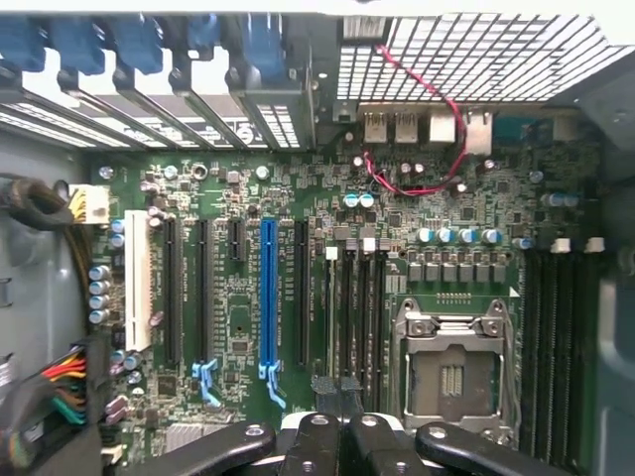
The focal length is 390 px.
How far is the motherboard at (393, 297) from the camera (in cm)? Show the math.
True span ≈ 29.8 cm
Opposite edges: (91, 307), (558, 293)
Span in the image = √((558 - 91)² + (307 - 293)²) = 467 px
Depth = focal length · true span / span in the image = 390 · 29.8 / 467 = 24.9 cm
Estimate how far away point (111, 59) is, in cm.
13.7
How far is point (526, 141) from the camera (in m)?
0.246
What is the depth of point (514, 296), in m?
0.250
